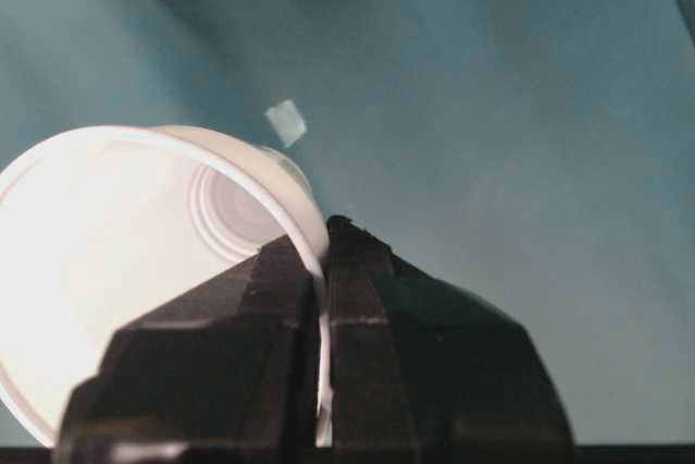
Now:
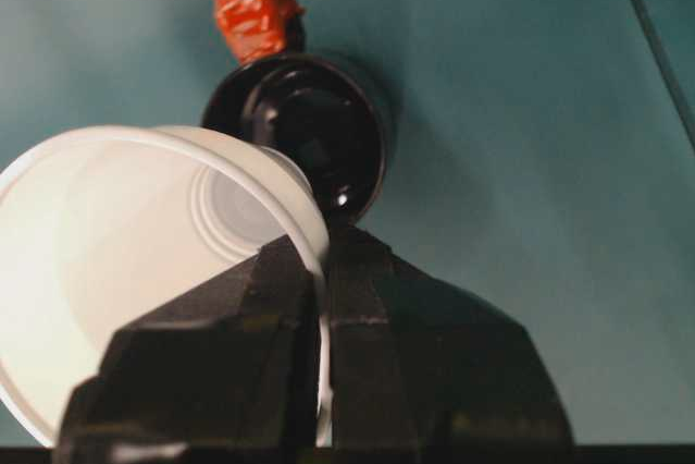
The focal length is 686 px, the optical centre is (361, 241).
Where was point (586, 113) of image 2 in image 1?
out of view
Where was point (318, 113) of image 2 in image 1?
out of view
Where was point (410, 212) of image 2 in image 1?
out of view
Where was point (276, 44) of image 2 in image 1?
out of view
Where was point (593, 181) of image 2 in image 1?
out of view
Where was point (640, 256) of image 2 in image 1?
[563, 17]
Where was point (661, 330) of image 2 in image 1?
[595, 110]
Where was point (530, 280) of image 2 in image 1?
[436, 58]
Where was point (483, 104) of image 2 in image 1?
out of view
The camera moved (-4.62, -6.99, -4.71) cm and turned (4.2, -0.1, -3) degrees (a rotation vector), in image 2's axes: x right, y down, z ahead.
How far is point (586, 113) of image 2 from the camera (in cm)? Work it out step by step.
In image 1: out of view, so can't triangulate
Depth by eye: about 29.9 cm
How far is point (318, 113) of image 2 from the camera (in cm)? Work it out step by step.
In image 1: out of view, so can't triangulate
Depth by eye: about 30.6 cm
